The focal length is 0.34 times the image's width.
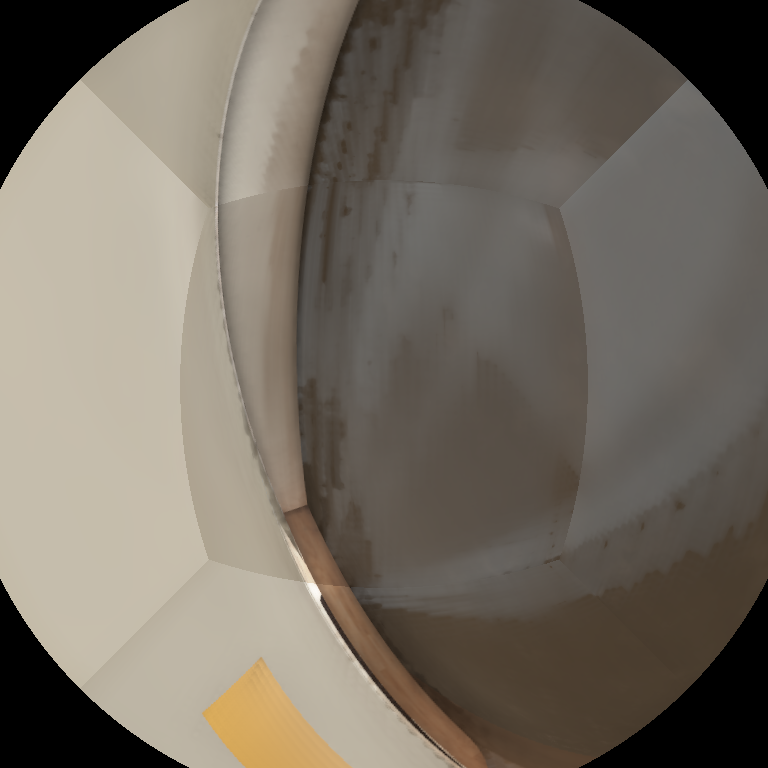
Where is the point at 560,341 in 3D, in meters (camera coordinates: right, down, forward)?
(0.092, -0.022, 0.113)

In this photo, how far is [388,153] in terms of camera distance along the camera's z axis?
17.6 centimetres

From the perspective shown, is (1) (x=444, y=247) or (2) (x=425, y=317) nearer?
(1) (x=444, y=247)

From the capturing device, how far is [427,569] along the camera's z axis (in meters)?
0.294

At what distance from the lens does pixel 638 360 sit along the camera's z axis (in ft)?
0.253

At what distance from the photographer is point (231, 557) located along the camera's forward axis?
0.053 metres

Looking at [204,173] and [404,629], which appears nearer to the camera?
[204,173]

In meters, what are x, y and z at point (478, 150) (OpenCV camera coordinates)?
(0.060, -0.149, 0.110)

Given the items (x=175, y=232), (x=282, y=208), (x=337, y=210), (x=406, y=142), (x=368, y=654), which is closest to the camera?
(x=175, y=232)

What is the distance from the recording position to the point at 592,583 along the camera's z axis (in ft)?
0.320

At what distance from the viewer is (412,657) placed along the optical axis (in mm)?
547

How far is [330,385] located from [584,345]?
390 millimetres

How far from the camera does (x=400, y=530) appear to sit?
1.104 ft

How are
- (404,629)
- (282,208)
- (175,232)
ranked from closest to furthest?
(175,232)
(282,208)
(404,629)

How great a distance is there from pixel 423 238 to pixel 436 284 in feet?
0.130

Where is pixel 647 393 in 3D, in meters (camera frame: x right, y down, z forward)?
(0.121, 0.004, 0.075)

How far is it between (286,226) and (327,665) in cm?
56.1

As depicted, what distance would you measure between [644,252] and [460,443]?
7.09 inches

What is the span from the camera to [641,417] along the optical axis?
0.259ft

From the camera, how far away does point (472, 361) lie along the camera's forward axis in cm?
17.0

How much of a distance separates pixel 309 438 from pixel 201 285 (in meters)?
0.648

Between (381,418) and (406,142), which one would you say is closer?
(406,142)

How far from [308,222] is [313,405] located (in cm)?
39.1
